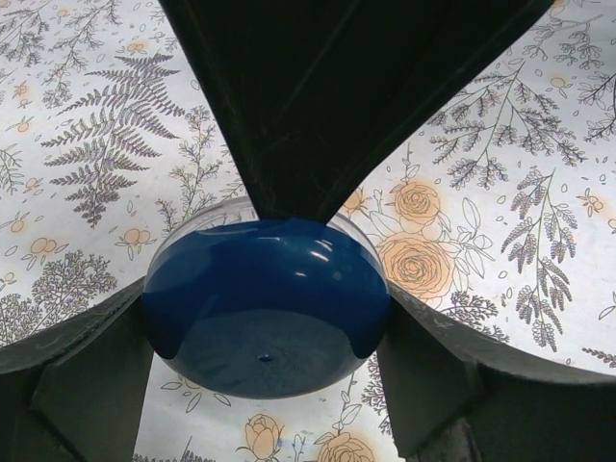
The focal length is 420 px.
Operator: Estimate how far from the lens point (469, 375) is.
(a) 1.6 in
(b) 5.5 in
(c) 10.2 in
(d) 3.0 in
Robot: (d) 3.0 in
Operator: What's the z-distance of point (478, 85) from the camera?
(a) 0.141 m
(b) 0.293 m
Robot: (b) 0.293 m
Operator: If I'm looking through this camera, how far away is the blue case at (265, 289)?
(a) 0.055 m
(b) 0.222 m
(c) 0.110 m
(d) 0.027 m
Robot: (c) 0.110 m
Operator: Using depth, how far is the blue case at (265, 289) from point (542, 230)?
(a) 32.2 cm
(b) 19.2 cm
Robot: (b) 19.2 cm
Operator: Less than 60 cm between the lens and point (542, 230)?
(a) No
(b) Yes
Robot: (b) Yes
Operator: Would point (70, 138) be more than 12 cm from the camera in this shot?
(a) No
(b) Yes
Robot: (b) Yes
